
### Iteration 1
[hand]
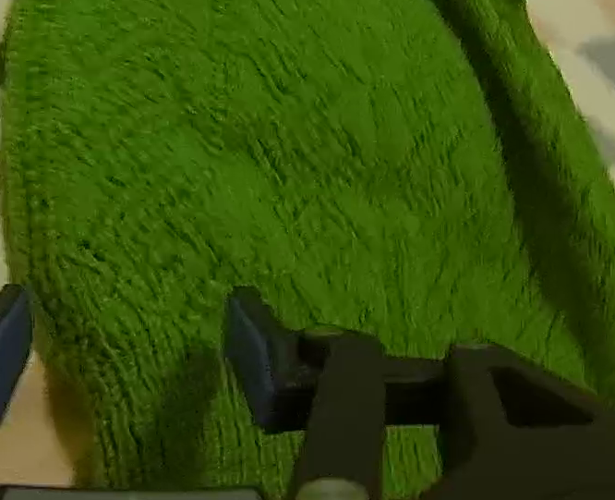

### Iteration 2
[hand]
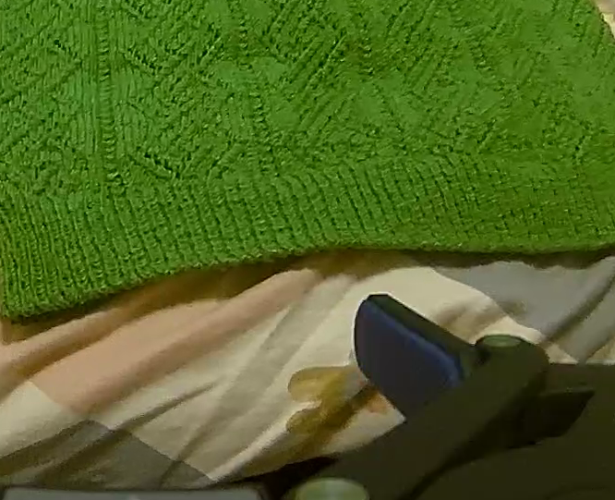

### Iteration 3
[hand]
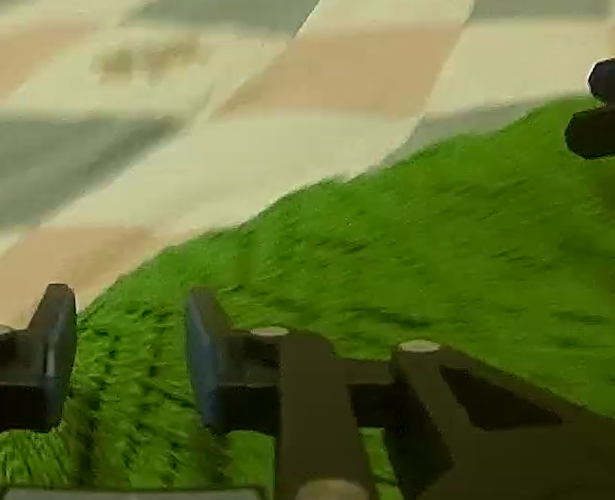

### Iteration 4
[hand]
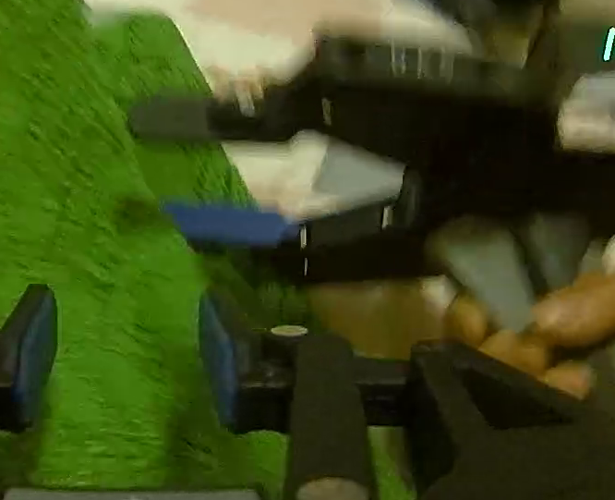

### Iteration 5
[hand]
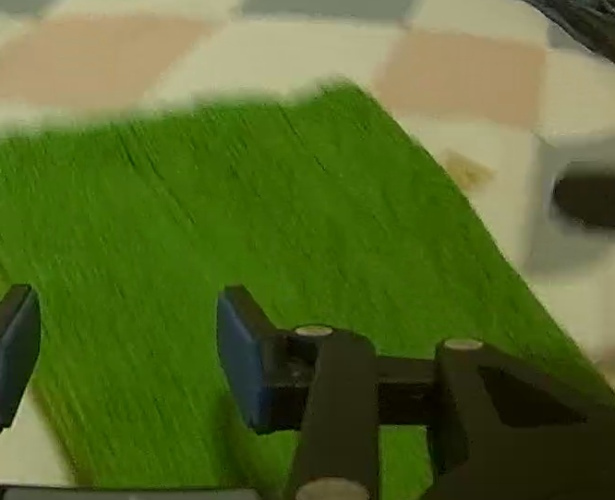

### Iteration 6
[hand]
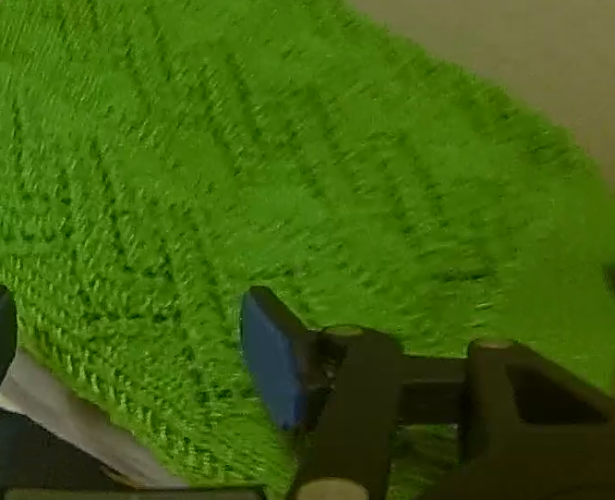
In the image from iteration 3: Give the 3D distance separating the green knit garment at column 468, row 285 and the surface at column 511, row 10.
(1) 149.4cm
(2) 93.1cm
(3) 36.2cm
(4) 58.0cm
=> (3)
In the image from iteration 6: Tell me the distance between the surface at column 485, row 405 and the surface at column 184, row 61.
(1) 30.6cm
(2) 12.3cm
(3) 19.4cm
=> (3)
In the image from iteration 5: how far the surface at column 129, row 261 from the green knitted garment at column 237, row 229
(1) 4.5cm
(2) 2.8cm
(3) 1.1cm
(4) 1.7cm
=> (1)
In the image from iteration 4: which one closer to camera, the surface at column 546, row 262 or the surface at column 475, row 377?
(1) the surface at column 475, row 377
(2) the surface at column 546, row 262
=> (1)
